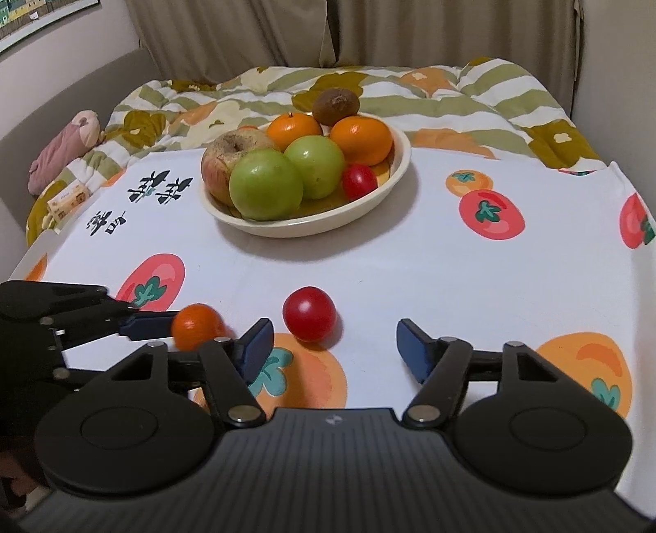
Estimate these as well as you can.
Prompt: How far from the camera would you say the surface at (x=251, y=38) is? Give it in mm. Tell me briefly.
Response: 1110 millimetres, roughly.

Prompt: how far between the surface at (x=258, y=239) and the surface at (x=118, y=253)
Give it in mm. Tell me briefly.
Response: Estimated: 173 millimetres.

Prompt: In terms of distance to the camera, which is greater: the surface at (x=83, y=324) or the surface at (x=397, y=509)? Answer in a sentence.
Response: The surface at (x=83, y=324) is farther.

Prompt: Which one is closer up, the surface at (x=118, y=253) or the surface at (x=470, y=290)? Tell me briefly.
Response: The surface at (x=470, y=290), by the look of it.

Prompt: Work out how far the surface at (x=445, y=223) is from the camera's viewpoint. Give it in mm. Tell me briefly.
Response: Somewhere near 232 millimetres.

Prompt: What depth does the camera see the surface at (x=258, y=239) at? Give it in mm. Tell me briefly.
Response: 249 millimetres from the camera.

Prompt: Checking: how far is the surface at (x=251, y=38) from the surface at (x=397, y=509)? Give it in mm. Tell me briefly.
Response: Straight line: 1525 millimetres.

